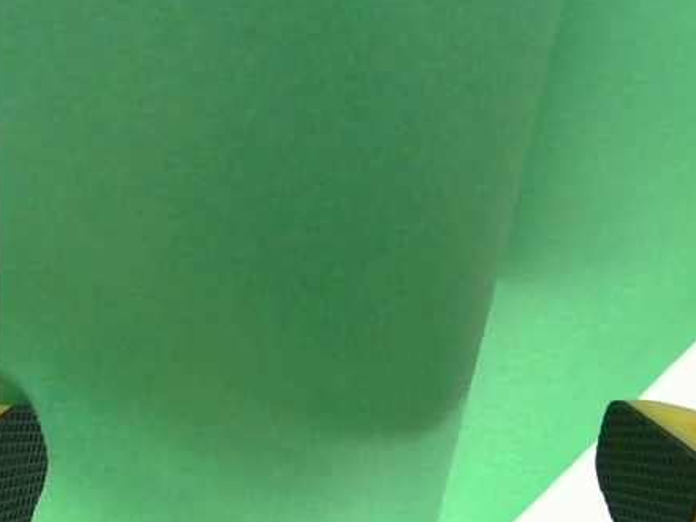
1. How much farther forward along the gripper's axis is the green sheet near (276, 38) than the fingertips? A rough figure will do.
Roughly 2 cm.
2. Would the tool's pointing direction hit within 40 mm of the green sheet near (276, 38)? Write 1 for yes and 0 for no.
0
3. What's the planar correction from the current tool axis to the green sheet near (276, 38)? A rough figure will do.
Left 1 cm, up 5 cm.
